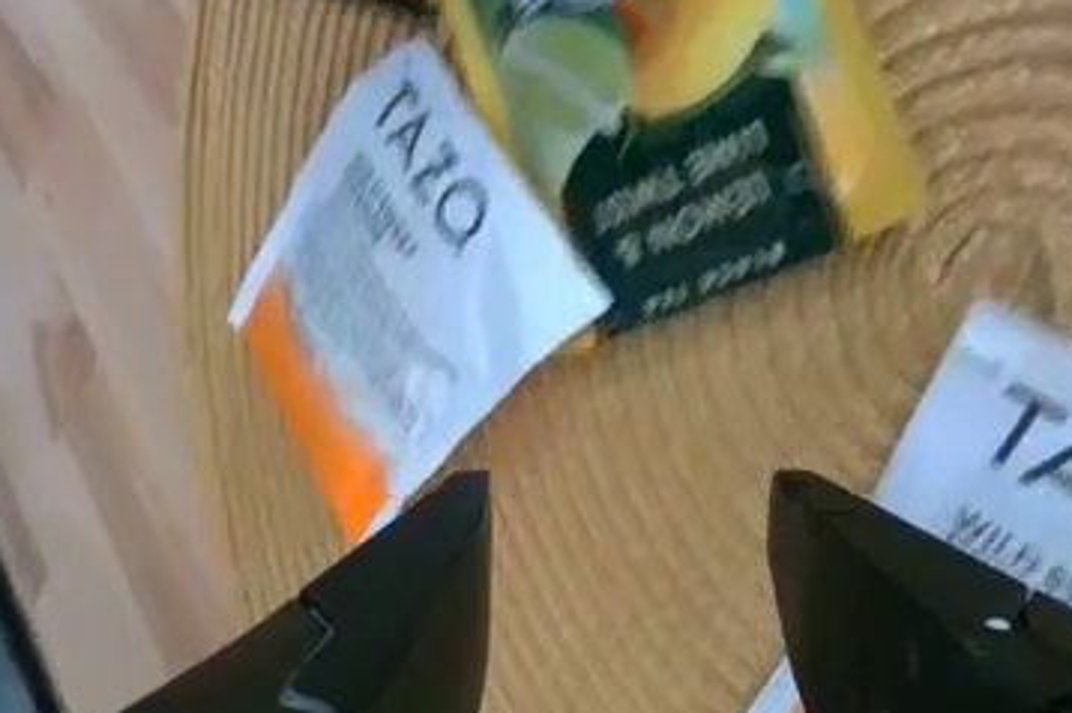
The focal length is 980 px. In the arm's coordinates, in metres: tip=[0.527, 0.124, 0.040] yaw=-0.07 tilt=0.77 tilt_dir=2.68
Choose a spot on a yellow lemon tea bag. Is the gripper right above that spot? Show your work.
Yellow lemon tea bag: pixel (666, 58)
Going straight down, the gripper lands at: (808, 477)
Offset right in the image ~ -0.022 m
Offset up in the image ~ 0.060 m
Image right, in the arm's axes = (cos(yaw), sin(yaw)) = (cos(-0.07), sin(-0.07)) = (0.998, -0.070)
Image up, in the arm's axes = (-sin(yaw), cos(yaw)) = (0.070, 0.998)
Move = offset right * image right + offset up * image up = -0.022 * (0.998, -0.070) + 0.060 * (0.070, 0.998) = (-0.018, 0.061) m
New position = tip + move = (0.527, 0.124) + (-0.018, 0.061) = (0.509, 0.185) m
Distance to move = sqrt((-0.018)**2 + 0.061**2) = 0.064 m
Lined up (within 0.02 m)? 0.064 >= 0.02, so no
